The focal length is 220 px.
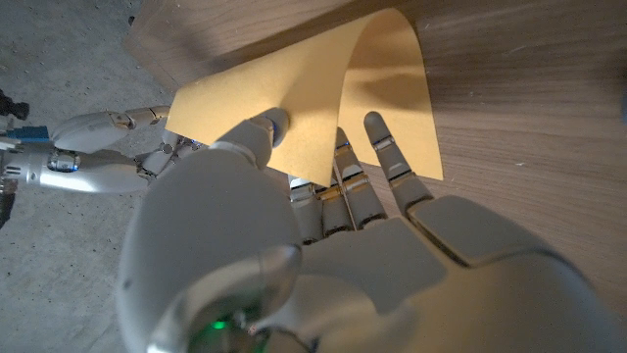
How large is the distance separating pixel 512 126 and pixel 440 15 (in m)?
0.093

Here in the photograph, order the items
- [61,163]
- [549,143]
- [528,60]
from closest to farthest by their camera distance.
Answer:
1. [528,60]
2. [549,143]
3. [61,163]

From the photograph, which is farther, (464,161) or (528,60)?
(464,161)

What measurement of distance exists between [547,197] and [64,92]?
1.122m

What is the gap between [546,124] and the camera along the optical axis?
0.145 m

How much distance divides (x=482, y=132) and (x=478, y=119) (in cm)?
1.4

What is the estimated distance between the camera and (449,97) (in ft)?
0.561

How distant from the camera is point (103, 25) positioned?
69.8 centimetres

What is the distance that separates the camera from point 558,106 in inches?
5.25

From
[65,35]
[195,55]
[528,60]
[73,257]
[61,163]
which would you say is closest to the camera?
[528,60]

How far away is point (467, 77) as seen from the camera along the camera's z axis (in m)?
0.152

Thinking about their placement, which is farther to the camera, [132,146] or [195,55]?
[132,146]

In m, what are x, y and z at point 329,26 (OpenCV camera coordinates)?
(0.018, -0.122, 0.187)

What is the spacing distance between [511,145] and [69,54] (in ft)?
3.540

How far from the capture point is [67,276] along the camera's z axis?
2.574 feet

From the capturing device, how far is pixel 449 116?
18.3 centimetres

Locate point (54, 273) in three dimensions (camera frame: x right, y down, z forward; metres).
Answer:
(-0.890, 0.292, 0.764)

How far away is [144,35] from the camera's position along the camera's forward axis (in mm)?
504

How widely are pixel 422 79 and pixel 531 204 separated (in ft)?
0.516

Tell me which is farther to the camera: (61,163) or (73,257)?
(73,257)

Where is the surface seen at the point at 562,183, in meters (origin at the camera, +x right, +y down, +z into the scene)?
(0.198, 0.001, 0.170)

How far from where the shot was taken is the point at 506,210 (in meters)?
0.230

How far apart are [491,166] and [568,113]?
0.230 ft
